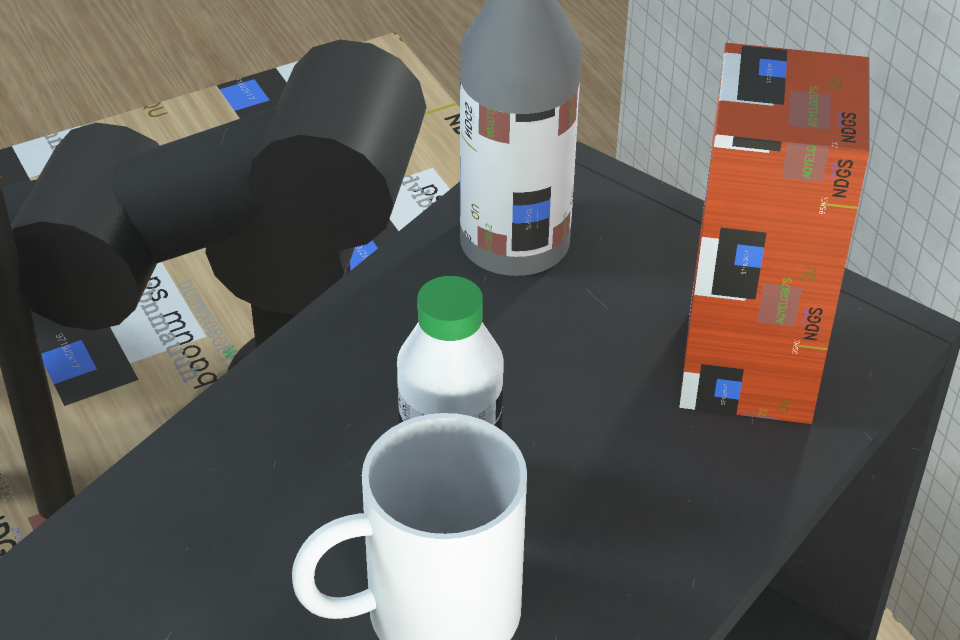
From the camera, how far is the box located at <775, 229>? About 33.0 inches.
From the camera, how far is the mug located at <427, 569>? About 30.0 inches.
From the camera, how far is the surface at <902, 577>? About 68.3 inches.
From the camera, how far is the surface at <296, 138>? About 43.0 inches.
